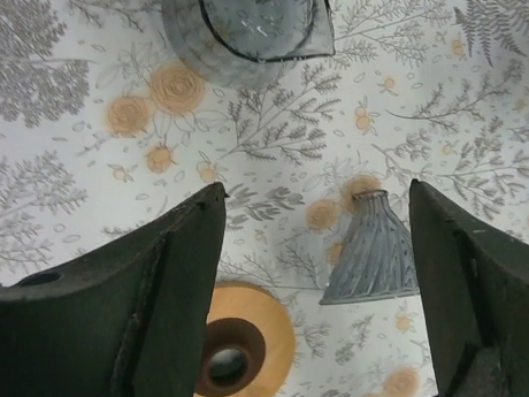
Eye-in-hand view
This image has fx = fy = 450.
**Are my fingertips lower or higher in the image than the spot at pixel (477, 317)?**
The fingertips are higher in the image.

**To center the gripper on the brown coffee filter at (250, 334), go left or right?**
From what I can see, left.

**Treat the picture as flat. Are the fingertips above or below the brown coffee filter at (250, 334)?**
The fingertips appear above the brown coffee filter at (250, 334) in the picture.

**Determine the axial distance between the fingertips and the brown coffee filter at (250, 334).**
Close to 0.032 m.

